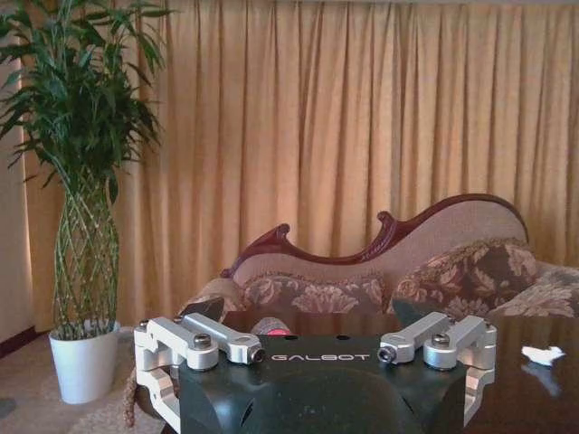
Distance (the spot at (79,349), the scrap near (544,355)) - 1.92 meters
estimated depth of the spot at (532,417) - 0.45 meters
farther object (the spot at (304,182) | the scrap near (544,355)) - the spot at (304,182)
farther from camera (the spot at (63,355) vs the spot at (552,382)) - the spot at (63,355)
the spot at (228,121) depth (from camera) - 2.45 meters
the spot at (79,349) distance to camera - 1.75 meters
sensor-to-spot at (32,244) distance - 2.49 meters
